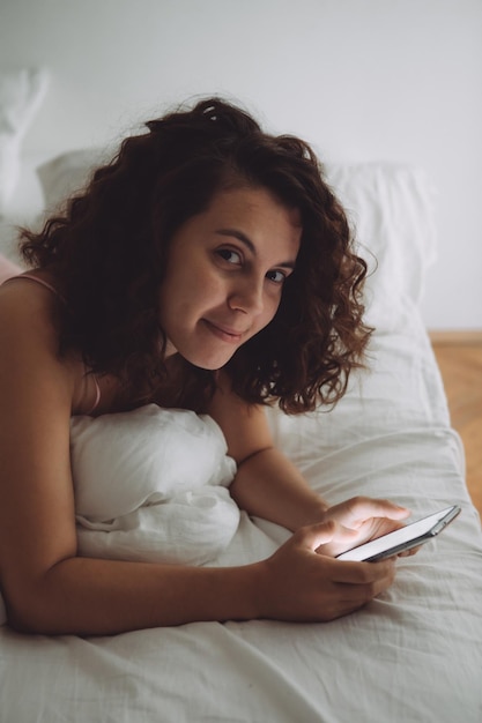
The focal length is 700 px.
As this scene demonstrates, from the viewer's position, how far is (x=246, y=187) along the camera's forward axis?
850 millimetres

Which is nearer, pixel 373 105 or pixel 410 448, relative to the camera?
pixel 410 448

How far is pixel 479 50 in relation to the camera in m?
1.92

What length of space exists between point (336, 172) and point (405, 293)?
341 mm

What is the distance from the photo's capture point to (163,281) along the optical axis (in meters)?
0.87

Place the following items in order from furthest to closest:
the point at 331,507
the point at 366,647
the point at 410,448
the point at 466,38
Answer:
the point at 466,38 → the point at 410,448 → the point at 331,507 → the point at 366,647

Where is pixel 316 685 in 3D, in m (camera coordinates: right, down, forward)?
(0.07, 0.32, 0.70)

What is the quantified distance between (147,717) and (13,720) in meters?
0.12

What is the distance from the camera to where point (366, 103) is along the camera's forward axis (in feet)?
6.40

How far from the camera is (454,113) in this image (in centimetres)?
201

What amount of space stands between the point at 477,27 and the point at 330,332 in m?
1.29

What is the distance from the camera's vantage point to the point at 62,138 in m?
1.89

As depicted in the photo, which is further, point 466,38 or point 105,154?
point 466,38

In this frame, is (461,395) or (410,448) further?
(461,395)

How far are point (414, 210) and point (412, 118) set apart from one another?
402 mm

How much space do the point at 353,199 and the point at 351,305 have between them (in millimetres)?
694

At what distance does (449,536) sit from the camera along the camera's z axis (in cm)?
96

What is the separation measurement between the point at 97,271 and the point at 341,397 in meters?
0.48

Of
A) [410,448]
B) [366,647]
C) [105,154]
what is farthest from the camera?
[105,154]

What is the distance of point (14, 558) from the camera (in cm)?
78

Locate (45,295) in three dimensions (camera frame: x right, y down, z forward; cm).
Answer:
(-24, -8, 87)

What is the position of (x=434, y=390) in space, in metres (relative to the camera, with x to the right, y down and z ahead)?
(0.37, 0.06, 1.35)

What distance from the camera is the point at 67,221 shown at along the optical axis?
3.33 ft
